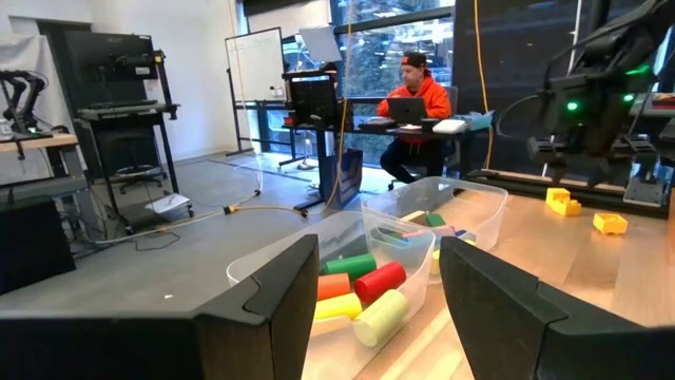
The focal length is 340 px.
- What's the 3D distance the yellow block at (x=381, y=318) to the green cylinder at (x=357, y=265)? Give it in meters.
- Approximately 0.09 meters.
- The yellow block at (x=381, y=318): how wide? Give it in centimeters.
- I'd estimate 3 centimeters.
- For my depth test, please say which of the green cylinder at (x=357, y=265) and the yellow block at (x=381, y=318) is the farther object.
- The green cylinder, by depth.
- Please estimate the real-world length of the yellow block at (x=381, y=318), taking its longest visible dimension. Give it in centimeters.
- Maybe 6 centimeters.
